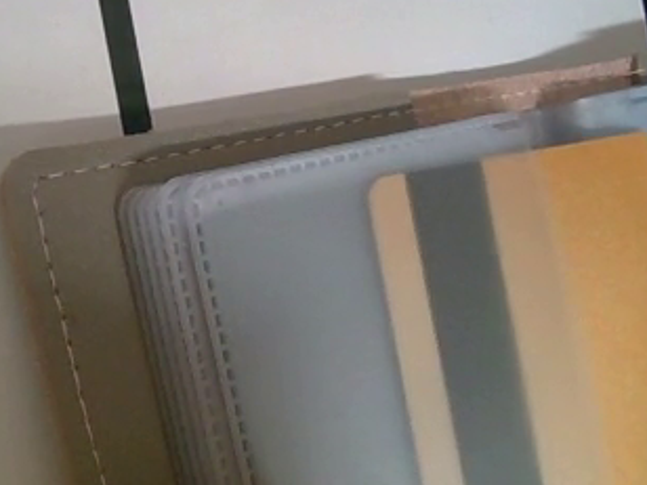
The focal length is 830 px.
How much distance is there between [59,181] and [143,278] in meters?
0.01

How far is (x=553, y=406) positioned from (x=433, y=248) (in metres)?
0.03

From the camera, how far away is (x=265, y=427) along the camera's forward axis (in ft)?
0.31

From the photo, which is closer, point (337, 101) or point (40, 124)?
point (40, 124)

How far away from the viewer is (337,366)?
3.92 inches

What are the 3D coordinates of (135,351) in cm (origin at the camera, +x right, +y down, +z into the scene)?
(-2.2, 1.3, 9.5)

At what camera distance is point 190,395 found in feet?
0.30

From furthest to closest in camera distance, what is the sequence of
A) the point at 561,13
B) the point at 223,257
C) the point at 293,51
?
1. the point at 561,13
2. the point at 293,51
3. the point at 223,257

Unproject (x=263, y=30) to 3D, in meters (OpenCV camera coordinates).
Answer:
(-0.008, -0.029, 0.113)

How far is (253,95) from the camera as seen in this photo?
111mm

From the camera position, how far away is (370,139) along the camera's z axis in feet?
0.37

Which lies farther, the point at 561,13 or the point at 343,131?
the point at 561,13

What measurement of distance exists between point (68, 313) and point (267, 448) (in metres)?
0.03

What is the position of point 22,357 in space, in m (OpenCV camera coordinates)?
(-0.035, 0.013, 0.093)

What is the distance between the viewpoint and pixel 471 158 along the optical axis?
112mm

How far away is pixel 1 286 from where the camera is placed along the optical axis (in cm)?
9.2

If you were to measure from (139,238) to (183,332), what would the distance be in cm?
1.2

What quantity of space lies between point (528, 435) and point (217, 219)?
5.3 cm

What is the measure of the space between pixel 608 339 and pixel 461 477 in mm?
32

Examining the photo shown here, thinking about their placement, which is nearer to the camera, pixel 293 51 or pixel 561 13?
pixel 293 51

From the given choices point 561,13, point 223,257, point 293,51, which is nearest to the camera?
point 223,257

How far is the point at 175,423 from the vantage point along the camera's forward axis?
9.3cm

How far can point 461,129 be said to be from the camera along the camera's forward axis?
11.2 cm
